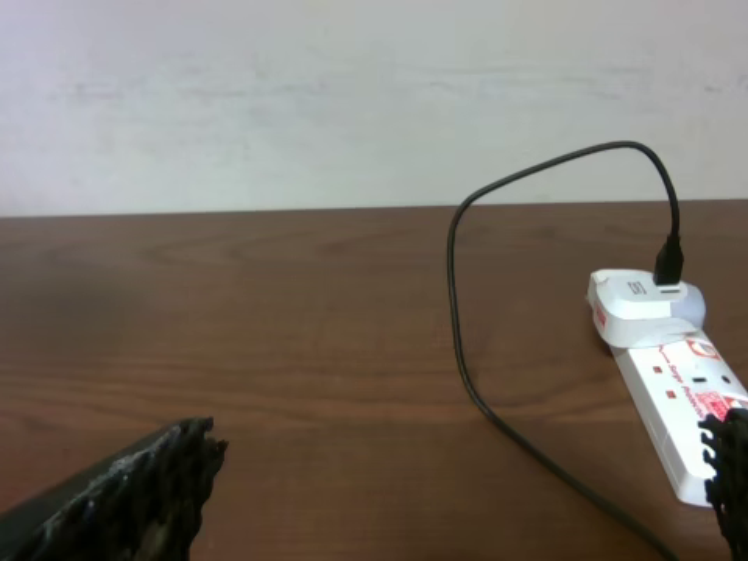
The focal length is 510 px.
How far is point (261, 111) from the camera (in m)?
0.56
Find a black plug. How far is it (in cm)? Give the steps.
Pixel: (667, 271)
Endpoints: (665, 284), (674, 236)
Size in the image = √((674 − 665)² + (284 − 236)²) = 49 px
Physical size ≈ 3.5 cm
Depth = focal length × physical size ÷ size in the image = 510 × 3.5 ÷ 49 = 36.4 cm
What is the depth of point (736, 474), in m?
0.09
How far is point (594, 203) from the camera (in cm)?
60.6
